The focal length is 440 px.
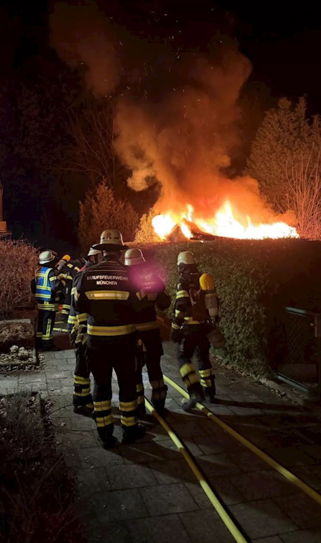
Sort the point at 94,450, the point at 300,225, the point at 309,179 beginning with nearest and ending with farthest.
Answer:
the point at 94,450 → the point at 300,225 → the point at 309,179

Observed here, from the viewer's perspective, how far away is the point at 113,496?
3418 millimetres

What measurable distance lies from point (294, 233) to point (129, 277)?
31.7 ft

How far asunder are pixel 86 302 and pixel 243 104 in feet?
64.4

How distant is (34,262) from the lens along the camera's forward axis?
14186 mm

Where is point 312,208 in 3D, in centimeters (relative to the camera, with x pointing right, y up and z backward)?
(514, 211, -1503)

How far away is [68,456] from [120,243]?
219cm

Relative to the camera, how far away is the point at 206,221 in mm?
15060

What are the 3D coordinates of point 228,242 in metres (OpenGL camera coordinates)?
(1.11, 0.48, -7.26)

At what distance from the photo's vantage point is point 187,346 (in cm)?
541

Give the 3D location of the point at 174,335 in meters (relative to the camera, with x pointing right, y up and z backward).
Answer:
(0.17, -0.80, -5.44)

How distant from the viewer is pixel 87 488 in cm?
352

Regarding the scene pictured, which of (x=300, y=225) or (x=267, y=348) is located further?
(x=300, y=225)

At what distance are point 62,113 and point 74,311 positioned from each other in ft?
77.4

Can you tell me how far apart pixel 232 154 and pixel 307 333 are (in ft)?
54.9

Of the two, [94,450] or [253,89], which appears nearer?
[94,450]

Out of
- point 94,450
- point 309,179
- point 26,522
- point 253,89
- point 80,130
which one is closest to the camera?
point 26,522

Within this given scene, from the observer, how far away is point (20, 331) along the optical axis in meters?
9.02

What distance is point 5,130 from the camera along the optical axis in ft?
87.7

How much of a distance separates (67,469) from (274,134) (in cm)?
2055

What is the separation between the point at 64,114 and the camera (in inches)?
1046

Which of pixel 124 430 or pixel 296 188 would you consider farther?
pixel 296 188

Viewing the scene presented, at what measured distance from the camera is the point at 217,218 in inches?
576
